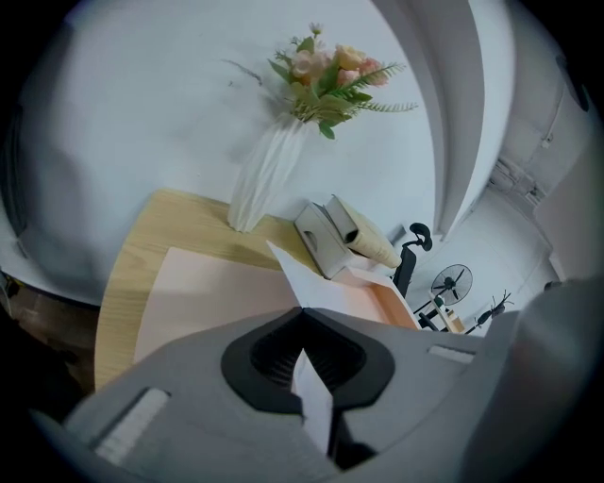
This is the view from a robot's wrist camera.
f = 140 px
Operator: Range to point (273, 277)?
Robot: 22.7 cm
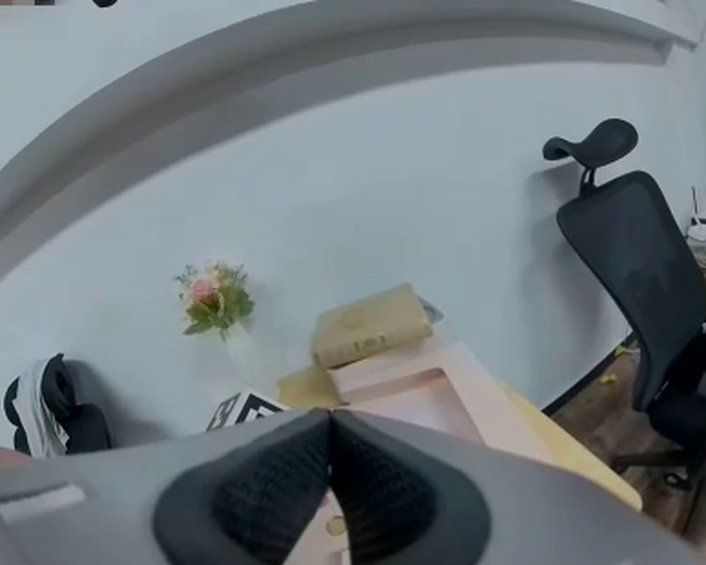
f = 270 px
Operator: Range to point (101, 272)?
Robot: 54.5 cm
